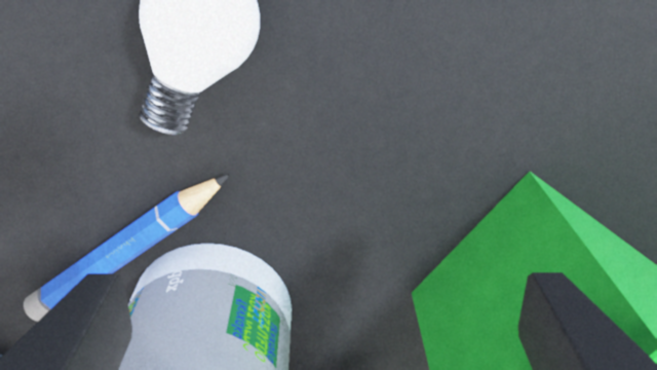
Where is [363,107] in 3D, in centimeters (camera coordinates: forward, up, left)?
(18.1, 2.4, -1.1)

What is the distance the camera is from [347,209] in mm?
197

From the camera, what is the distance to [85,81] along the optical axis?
175 mm

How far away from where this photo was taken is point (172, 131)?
161mm

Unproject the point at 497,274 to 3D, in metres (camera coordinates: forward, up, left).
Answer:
(0.176, -0.027, -0.051)

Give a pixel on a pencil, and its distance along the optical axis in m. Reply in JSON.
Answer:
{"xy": [125, 245], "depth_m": 0.191}

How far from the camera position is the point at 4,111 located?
0.18 meters

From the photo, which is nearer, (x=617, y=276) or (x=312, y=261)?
(x=617, y=276)

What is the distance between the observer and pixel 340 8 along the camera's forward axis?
167mm

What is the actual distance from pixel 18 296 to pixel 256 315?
95mm

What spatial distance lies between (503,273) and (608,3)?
84mm

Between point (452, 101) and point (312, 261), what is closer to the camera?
point (452, 101)

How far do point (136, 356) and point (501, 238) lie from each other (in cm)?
11.4

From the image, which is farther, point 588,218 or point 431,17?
point 588,218

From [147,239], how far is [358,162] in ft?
0.24

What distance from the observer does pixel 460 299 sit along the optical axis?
185 mm

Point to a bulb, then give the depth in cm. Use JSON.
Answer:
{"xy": [191, 52], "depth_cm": 14.2}

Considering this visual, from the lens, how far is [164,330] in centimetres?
16.3

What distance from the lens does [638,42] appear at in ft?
0.57
